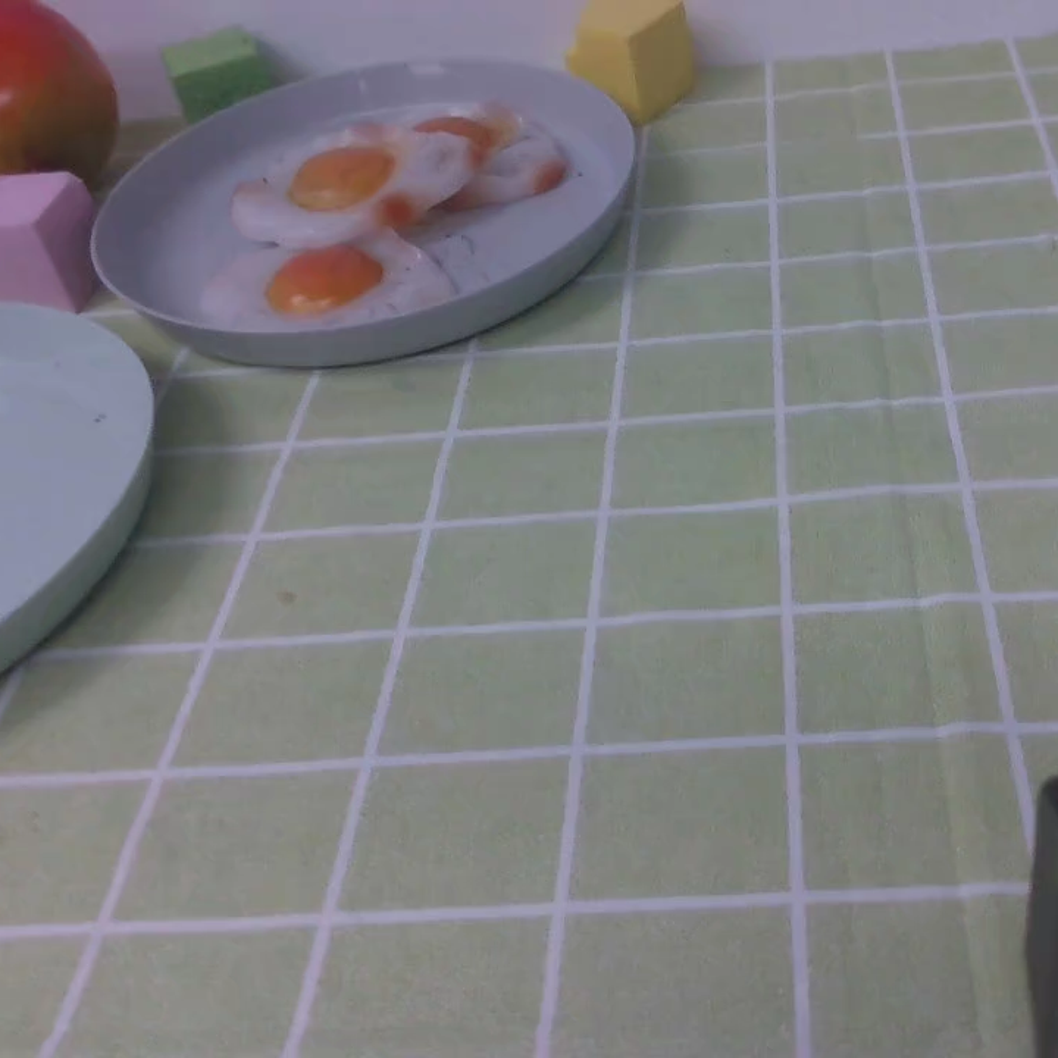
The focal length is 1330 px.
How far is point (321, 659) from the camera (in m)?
0.327
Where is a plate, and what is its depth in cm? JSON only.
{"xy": [515, 247], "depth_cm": 44.5}
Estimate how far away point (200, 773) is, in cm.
30.5
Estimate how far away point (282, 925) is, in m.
0.274
